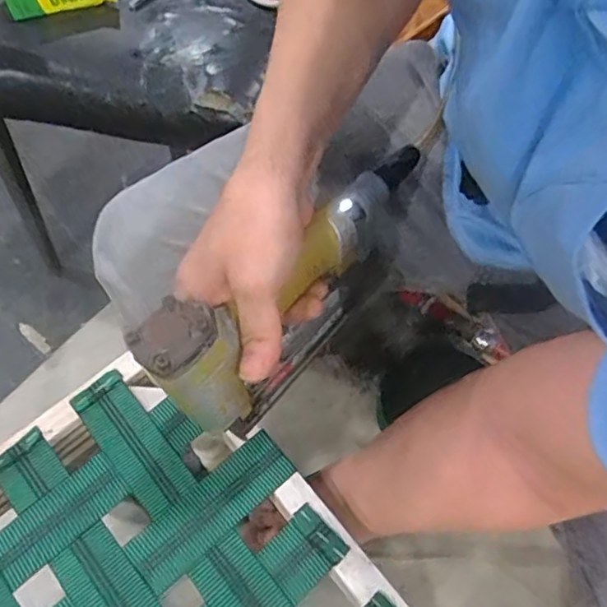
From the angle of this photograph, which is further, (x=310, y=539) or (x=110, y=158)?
(x=110, y=158)

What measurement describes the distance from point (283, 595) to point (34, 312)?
86.6 centimetres

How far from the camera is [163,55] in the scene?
2.425ft

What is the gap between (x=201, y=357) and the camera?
34.6 cm

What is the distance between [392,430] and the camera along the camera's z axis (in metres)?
0.445

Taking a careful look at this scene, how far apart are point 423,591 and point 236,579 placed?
464 millimetres

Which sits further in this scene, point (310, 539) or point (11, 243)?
point (11, 243)

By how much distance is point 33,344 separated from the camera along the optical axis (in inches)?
42.22

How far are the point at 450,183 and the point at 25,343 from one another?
34.94 inches

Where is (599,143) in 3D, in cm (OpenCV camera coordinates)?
(12.9, -7.0, 26.0)

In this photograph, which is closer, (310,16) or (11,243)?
(310,16)

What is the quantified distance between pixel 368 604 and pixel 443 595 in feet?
1.462

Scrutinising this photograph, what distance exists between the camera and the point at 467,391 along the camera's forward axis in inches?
15.39

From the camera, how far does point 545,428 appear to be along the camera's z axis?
1.088 ft

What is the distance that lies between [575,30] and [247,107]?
1.590ft

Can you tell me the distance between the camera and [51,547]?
0.443 m

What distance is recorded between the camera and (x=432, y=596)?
79.7 centimetres

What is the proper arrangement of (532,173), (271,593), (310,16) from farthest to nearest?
(271,593), (310,16), (532,173)

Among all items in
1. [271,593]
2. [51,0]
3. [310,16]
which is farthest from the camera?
[51,0]

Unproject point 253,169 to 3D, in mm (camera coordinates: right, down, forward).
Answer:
(-30, -80, 357)

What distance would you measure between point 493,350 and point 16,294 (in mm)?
875

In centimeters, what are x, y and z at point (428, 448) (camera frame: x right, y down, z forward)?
(8.5, 9.9, 40.6)

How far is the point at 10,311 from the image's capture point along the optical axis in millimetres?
1119
